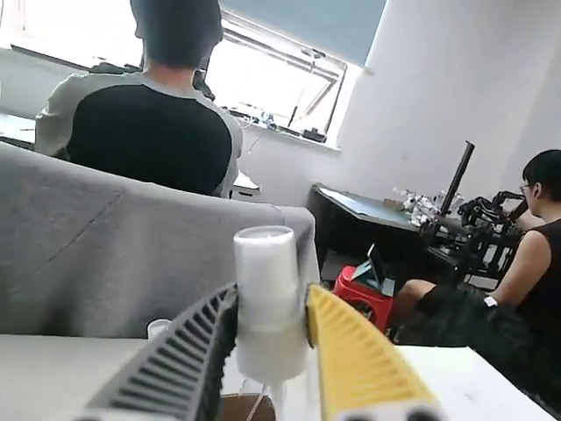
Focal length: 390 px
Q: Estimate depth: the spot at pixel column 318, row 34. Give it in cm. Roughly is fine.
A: 213 centimetres
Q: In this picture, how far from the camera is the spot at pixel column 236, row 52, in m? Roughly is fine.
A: 2.20 metres
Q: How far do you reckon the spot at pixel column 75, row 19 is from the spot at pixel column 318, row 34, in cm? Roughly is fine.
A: 121 centimetres
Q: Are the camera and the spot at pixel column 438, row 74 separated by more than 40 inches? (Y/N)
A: Y
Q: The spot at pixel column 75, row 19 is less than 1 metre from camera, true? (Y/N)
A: N
